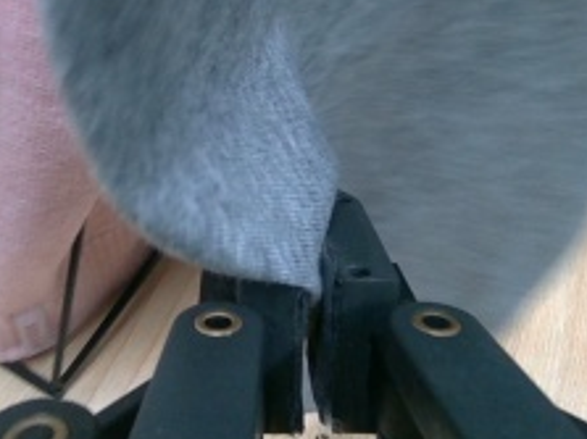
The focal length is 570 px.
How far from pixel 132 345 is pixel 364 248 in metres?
0.175

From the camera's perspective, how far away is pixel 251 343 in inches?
2.70

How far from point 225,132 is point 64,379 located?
177 millimetres

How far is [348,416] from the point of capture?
84 mm

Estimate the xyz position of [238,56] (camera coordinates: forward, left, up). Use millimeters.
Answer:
(84, 8, 24)

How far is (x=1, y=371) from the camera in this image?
0.223 meters

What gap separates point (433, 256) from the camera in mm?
169

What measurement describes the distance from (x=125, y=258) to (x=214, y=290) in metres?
0.161

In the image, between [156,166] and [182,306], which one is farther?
[182,306]

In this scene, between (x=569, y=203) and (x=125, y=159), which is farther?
(x=569, y=203)

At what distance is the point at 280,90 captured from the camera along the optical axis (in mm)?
89

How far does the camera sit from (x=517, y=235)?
0.170 meters

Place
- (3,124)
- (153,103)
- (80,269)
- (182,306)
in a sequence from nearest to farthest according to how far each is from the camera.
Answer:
1. (153,103)
2. (3,124)
3. (80,269)
4. (182,306)

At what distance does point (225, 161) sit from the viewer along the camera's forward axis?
0.086 metres

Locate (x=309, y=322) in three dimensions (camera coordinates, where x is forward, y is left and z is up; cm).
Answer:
(8.8, -0.2, -1.6)

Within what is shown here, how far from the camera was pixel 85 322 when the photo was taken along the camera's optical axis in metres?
0.239

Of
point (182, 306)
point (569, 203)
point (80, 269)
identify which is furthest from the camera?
point (182, 306)

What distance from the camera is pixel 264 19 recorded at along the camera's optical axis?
0.084m

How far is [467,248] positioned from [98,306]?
0.153 m

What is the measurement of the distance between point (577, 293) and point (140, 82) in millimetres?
266

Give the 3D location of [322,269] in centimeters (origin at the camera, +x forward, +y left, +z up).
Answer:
(9.0, -0.4, -0.8)

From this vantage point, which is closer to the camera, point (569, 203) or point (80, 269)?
point (569, 203)

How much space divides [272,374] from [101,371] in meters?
0.171
